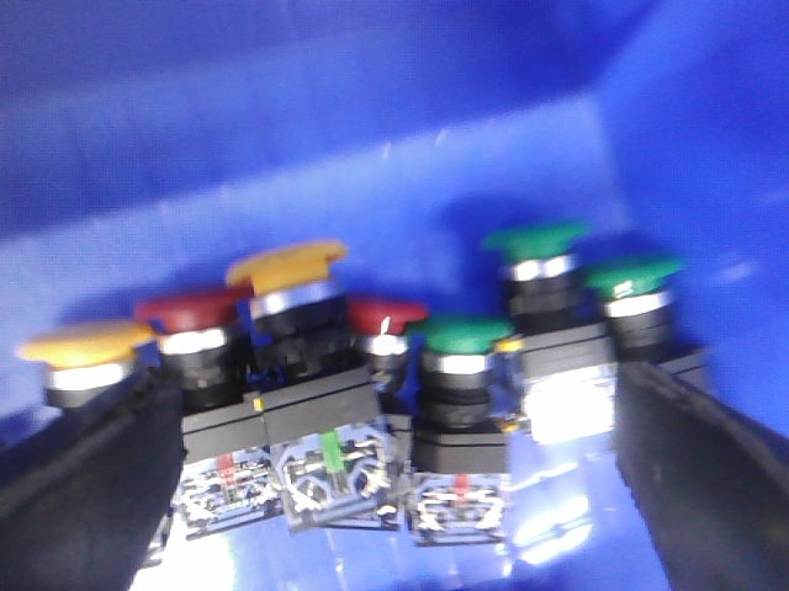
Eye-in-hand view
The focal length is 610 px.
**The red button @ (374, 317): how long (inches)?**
I'd put the red button @ (374, 317) at 0.9 inches.

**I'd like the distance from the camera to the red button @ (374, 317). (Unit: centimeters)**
Its depth is about 19.8 centimeters.

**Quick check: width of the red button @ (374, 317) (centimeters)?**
1.0 centimeters or so.

